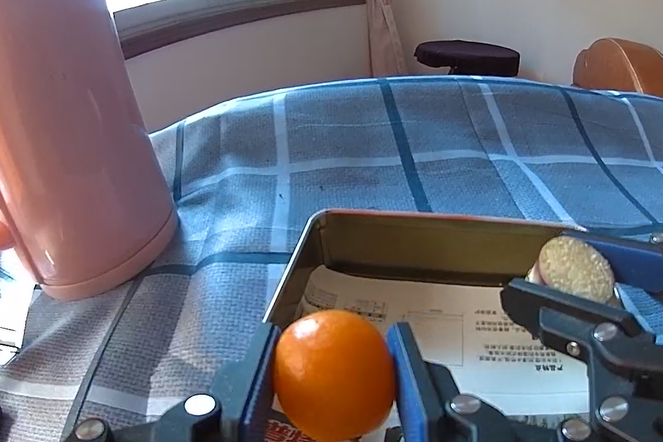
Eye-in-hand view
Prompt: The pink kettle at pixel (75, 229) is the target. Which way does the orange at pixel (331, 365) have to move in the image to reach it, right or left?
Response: Left.

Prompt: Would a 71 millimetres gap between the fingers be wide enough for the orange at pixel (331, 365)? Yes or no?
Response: Yes.

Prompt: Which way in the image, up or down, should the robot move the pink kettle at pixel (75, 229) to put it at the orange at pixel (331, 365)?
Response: Down.

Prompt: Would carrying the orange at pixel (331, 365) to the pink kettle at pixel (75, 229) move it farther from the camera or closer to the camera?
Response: Farther.

